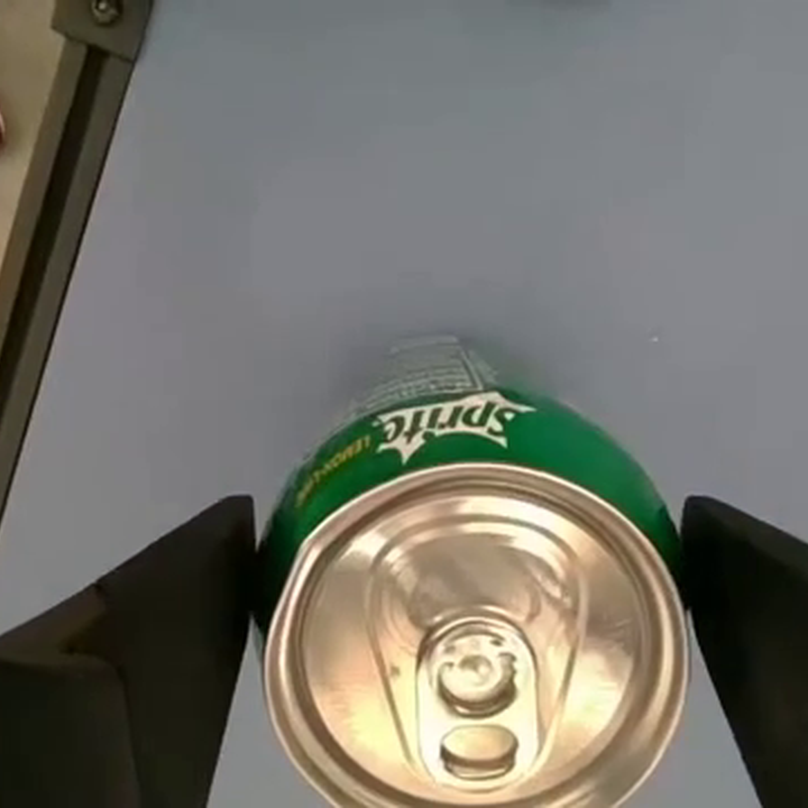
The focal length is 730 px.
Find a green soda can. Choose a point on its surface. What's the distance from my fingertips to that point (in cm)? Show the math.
Where the fingertips would meet: pixel (476, 532), depth ≈ 10.9 cm
Green soda can: pixel (470, 607), depth ≈ 9.0 cm
Forward = object depth − fingertip depth = 9.0 − 10.9 = -1.9 cm
Right of the fingertips ≈ -0.3 cm
Down from the fingertips ≈ 0.6 cm
Straight-line distance = √(forward² + right² + down²) = √((-1.9)² + (-0.3)² + 0.6²) = 2.0 cm
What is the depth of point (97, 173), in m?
0.192
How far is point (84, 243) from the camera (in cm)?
19.3
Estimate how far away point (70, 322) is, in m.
0.196
